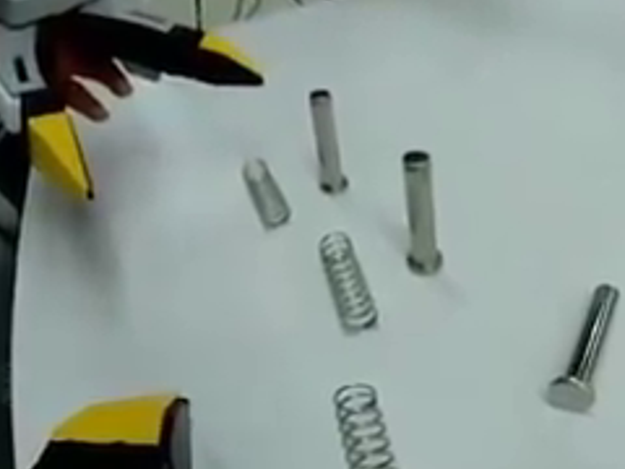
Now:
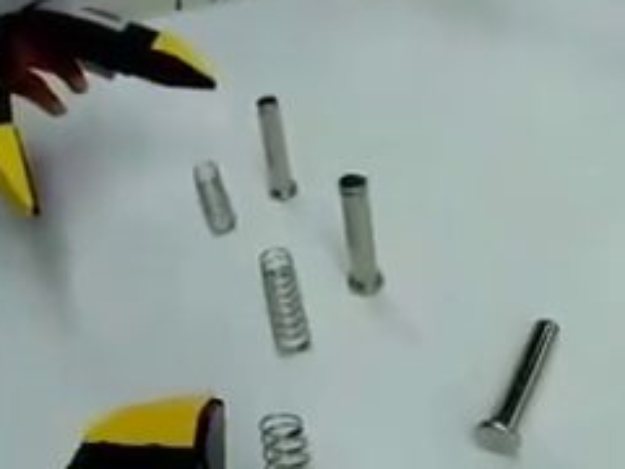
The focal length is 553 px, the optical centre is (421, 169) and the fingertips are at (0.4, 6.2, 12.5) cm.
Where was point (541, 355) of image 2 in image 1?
[604, 317]
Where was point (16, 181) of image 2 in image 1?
[72, 166]
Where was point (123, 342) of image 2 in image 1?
[176, 334]
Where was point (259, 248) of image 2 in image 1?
[317, 235]
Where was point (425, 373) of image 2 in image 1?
[492, 342]
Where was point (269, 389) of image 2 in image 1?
[337, 365]
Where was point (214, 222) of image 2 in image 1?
[267, 216]
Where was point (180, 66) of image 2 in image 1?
[228, 64]
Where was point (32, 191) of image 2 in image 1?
[87, 177]
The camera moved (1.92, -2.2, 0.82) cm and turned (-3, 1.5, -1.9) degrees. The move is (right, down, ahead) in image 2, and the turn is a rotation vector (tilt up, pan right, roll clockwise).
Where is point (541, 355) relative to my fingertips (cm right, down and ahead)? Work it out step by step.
Match in image 1: (604, 317)
Lens distortion: large, but it has little effect on this depth
Corrected for the turn = (604, 317) rotated by (3, -1.5, 1.9) degrees = (581, 291)
Disparity in y = 291 - 355 = -64 px
Pixels from centre = 291 - 169 = 122 px
Depth = (focal length * move down - pixels from centre * move ahead) / disparity = (553 * (-2.2) - 122 * 0.82) / (-64) = (-1216.6 - 100.04) / (-64) = -1316.64 / (-64) = 20.6 cm
Right of the camera ~ 4.7 cm
Down from the camera ~ 7.4 cm
From the fingertips = (right, down, depth) - fingertips = (4.7, 7.4, 20.6) - (0.4, 6.2, 12.5) = (4.3, 1.2, 8.1) cm
Between the fingers? no
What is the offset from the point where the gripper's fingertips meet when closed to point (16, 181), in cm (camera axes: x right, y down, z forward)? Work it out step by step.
Match in image 1: (72, 166)
Lens distortion: too large to triangulate
Estimated depth ~ 19.4 cm
Right of the camera ~ -17.7 cm
Down from the camera ~ 0.5 cm
From the fingertips = (right, down, depth) - fingertips = (-17.7, 0.5, 19.4) - (0.4, 6.2, 12.5) = (-18.1, -5.7, 6.9) cm
Between the fingers? no
